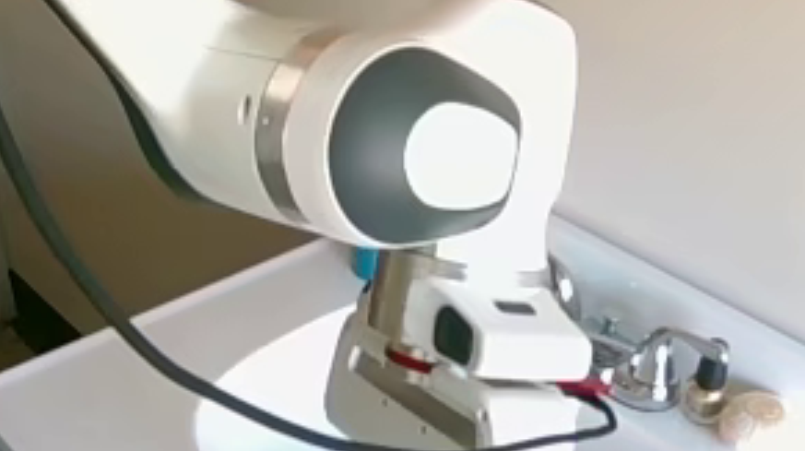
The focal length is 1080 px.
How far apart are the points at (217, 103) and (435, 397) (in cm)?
18.0
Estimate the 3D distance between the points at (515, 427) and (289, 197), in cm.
14.4
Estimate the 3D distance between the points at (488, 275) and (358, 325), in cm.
12.6
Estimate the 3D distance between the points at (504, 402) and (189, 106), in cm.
19.6
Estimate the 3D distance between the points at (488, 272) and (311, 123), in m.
0.13
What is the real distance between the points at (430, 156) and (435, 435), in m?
0.16
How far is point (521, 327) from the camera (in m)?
0.51
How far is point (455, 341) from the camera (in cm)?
50.2
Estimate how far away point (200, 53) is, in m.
0.49
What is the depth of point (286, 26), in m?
0.49
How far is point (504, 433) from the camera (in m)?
0.48
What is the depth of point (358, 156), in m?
0.43
